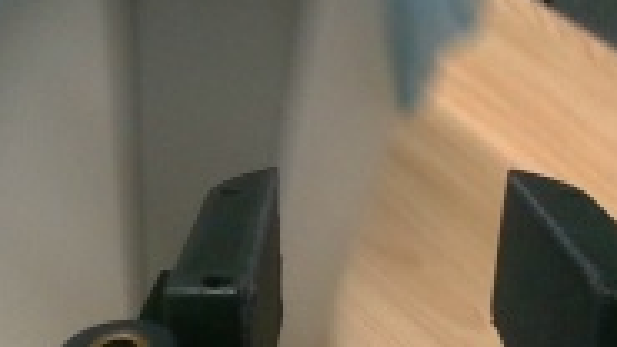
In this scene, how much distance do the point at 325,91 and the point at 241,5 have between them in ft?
0.125

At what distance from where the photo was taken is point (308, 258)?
0.230 metres

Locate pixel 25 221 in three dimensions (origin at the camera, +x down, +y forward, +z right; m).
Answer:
(0.011, 0.161, -0.063)

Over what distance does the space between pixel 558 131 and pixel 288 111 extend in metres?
0.293

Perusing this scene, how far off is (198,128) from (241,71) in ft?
0.054

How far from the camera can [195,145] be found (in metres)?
0.167

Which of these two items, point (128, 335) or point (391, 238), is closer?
point (128, 335)

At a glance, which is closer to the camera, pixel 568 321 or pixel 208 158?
pixel 568 321

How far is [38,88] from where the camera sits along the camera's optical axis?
142 millimetres

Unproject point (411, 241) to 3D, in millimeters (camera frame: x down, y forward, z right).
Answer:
(33, 351, 50)

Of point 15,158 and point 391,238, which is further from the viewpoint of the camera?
point 391,238

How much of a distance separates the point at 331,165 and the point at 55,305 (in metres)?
0.083

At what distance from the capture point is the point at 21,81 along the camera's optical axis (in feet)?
0.461

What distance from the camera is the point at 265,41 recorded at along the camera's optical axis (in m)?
0.158

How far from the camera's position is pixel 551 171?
1.307 ft

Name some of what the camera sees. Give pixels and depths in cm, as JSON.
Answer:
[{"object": "blurred bin wall", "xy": [28, 215], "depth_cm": 16.0}]

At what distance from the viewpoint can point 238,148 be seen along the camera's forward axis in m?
0.174

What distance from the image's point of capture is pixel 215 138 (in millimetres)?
169
